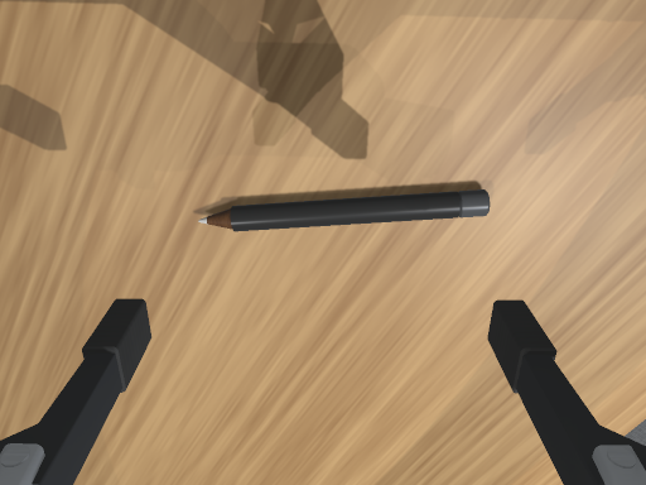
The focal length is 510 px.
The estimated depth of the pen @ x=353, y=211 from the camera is two hundred seven millimetres.
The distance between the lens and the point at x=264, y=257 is two hundred thirty millimetres.
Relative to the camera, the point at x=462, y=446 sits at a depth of two hundred eighty millimetres.
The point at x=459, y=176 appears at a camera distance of two hundred nine millimetres.
